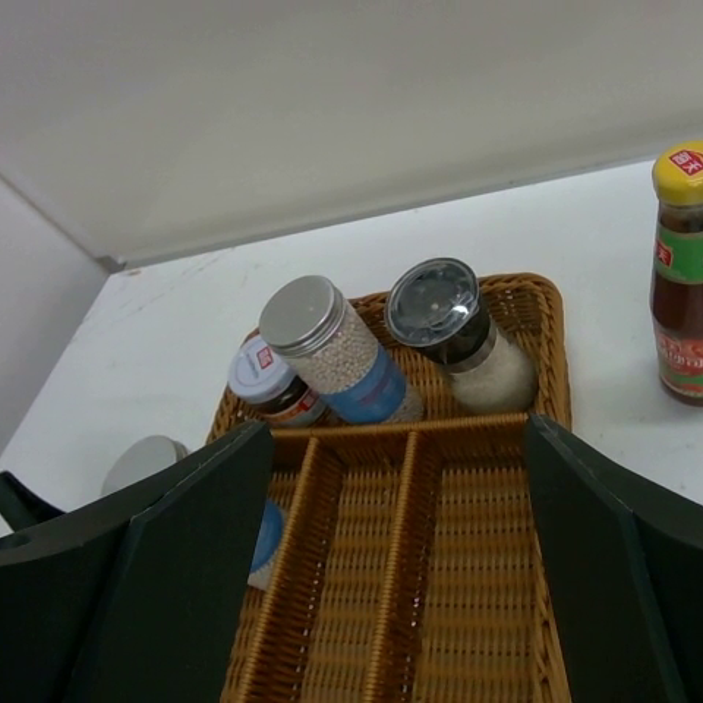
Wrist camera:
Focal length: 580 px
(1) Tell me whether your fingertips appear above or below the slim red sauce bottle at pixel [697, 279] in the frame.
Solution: Below.
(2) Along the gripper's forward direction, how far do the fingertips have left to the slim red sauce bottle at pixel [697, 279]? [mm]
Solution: 140 millimeters.
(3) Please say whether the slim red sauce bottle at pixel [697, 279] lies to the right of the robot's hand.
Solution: Yes.
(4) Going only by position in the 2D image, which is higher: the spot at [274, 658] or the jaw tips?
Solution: The jaw tips.
